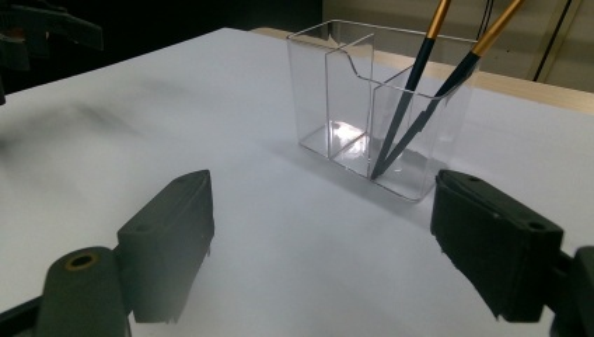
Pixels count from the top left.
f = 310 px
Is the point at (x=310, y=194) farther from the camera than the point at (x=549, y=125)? No.
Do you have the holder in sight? Yes.
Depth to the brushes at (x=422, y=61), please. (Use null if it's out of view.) 21.0 cm.
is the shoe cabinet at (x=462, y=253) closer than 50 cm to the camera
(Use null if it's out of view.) null
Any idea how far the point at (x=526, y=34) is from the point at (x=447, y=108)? 135.3 cm.
